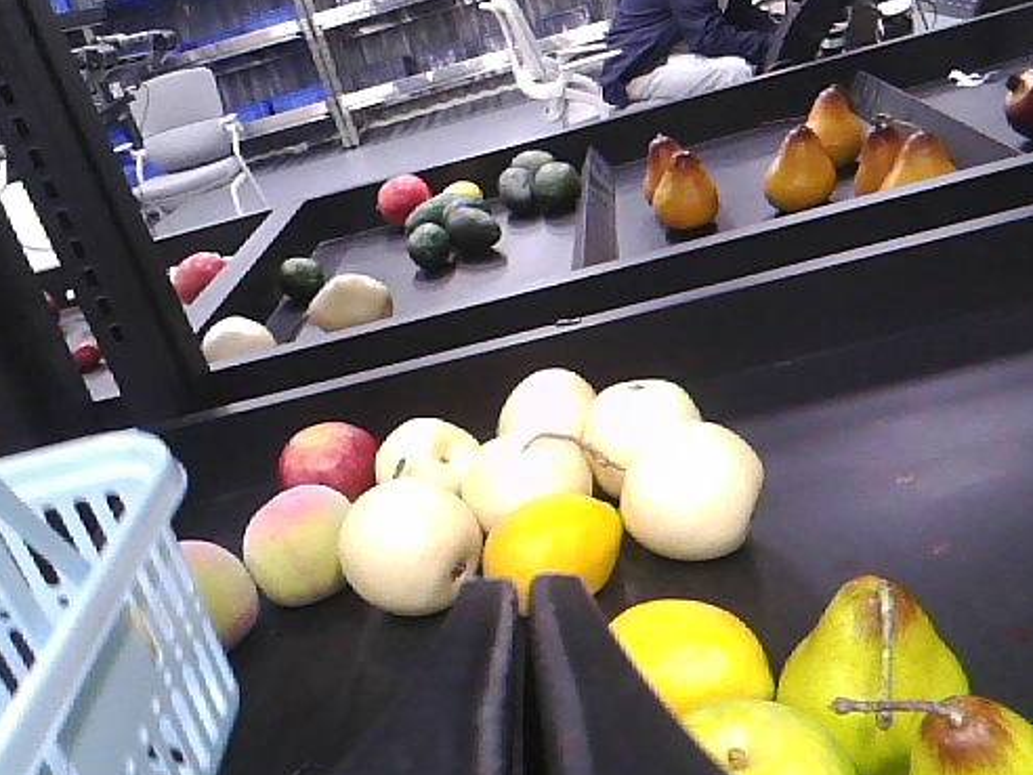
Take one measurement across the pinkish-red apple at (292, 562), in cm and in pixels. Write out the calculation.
Actual size ≈ 7.8 cm
Opposite edges: (289, 606), (298, 486)
Size in pixels = √((298 − 289)² + (606 − 486)²) = 120 px
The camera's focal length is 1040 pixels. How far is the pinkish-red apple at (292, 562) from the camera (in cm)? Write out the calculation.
Depth = focal length × actual size ÷ size in pixels = 1040 × 7.8 ÷ 120 = 67.6 cm
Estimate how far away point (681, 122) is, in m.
1.539
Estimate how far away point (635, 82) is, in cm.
323.5
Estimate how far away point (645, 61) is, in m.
3.210
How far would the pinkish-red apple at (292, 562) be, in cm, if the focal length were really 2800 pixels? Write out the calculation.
Depth = focal length × actual size ÷ size in pixels = 2800 × 7.8 ÷ 120 = 182.0 cm
